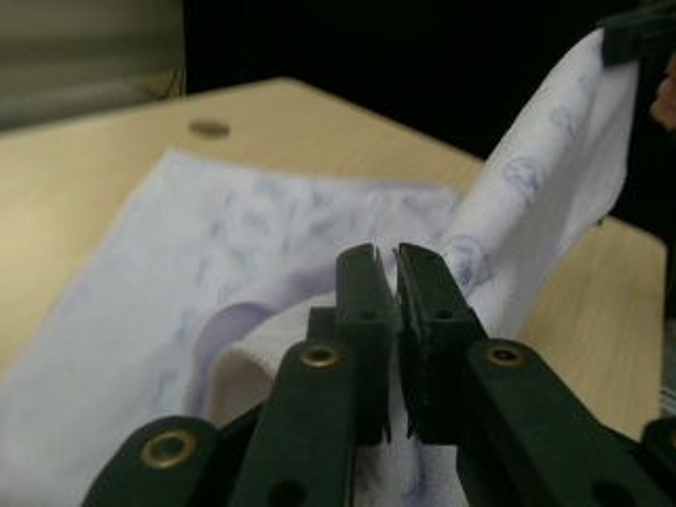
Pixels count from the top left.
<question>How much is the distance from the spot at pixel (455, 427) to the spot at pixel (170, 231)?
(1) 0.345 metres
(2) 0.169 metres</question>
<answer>1</answer>
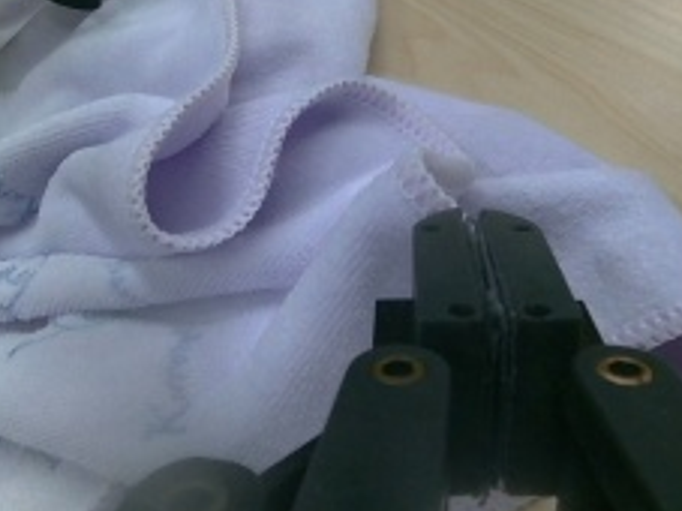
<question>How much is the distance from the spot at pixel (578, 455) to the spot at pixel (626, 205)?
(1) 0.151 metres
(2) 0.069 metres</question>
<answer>2</answer>
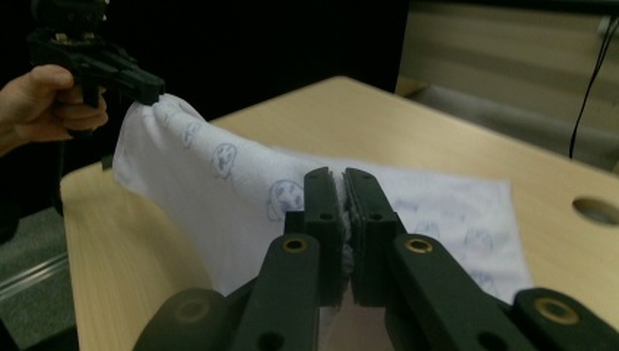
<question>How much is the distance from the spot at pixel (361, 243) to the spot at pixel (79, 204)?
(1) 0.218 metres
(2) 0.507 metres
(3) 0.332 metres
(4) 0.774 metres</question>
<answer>2</answer>
